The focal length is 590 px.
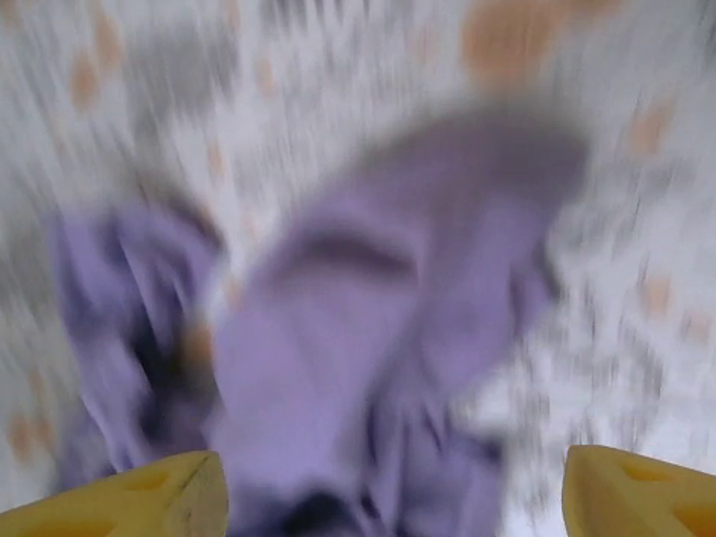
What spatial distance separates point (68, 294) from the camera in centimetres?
36.7

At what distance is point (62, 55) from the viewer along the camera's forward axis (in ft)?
1.640

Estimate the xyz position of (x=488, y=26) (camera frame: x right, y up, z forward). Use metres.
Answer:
(0.059, 0.110, 0.262)

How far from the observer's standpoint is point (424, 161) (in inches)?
9.11

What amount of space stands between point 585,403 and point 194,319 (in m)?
0.245

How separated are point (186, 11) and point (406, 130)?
0.208 metres

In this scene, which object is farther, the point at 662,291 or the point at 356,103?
the point at 356,103

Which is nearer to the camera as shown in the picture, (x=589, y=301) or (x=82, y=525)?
(x=82, y=525)

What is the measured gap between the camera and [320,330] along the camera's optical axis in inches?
8.29

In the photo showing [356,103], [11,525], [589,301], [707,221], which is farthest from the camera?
[356,103]

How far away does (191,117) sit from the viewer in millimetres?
391

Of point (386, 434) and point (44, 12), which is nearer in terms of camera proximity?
point (386, 434)

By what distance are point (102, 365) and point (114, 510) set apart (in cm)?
29.2

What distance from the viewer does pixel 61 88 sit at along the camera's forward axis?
1.638 feet

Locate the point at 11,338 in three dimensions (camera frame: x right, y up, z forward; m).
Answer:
(-0.307, -0.061, 0.537)

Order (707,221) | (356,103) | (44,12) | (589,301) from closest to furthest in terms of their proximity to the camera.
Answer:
(707,221) → (589,301) → (356,103) → (44,12)

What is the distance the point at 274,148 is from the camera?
342 mm

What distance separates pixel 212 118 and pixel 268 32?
0.217ft

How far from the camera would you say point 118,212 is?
1.193 ft

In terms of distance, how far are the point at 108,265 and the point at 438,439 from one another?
0.228 metres

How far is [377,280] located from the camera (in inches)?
7.94

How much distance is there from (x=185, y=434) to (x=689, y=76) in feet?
0.922

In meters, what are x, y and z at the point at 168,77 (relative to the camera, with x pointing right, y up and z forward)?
(-0.130, 0.131, 0.408)
